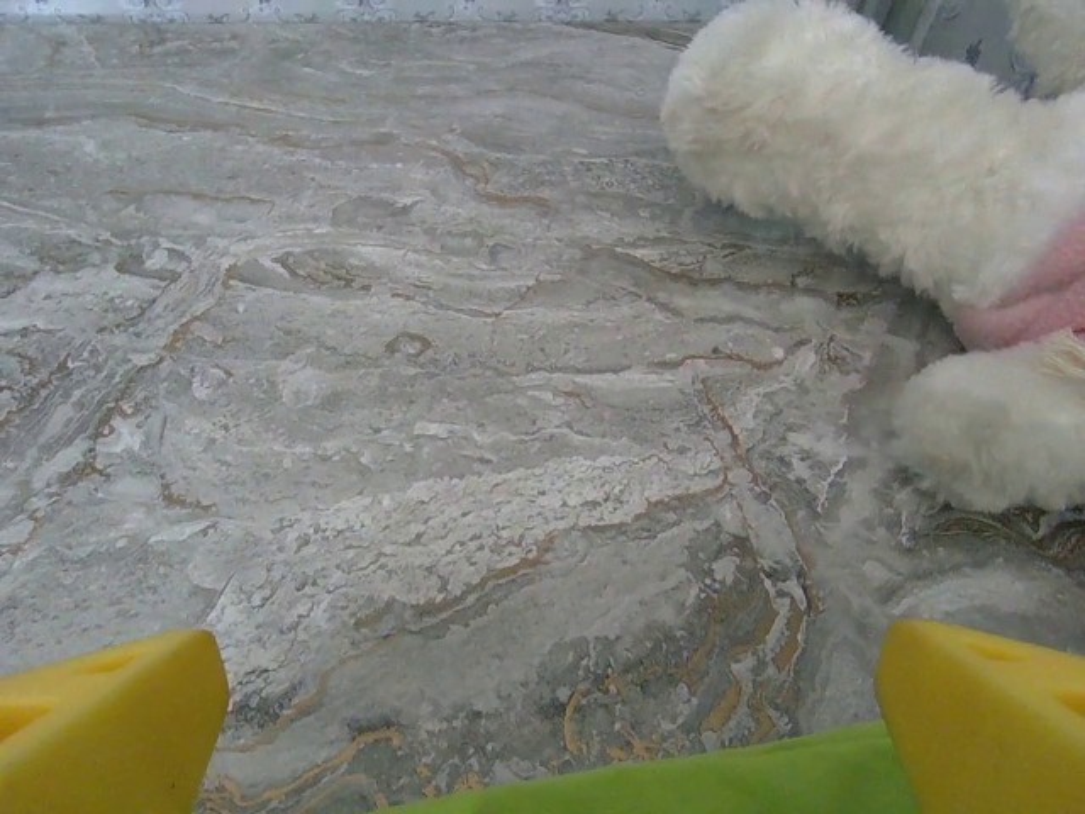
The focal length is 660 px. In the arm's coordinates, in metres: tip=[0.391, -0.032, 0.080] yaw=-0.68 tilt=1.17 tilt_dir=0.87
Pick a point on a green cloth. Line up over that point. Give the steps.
Green cloth: at (845, 770)
Spot straight below the gripper: (539, 771)
Error right in the image ≈ 0.059 m
Error up in the image ≈ -0.004 m
Image right, in the arm's axes = (cos(yaw), sin(yaw)) = (cos(-0.68), sin(-0.68)) = (0.778, -0.629)
Image up, in the arm's axes = (-sin(yaw), cos(yaw)) = (0.629, 0.778)
Move = error right * image right + error up * image up = 0.059 * (0.778, -0.629) + (-0.004) * (0.629, 0.778) = (0.043, -0.040) m
Target = tip + move = (0.391, -0.032) + (0.043, -0.040) = (0.434, -0.072) m
Length of the move = sqrt(0.043^2 + (-0.040)^2) = 0.059 m
Already lined up (within 0.02 m)? 0.059 >= 0.02, so no
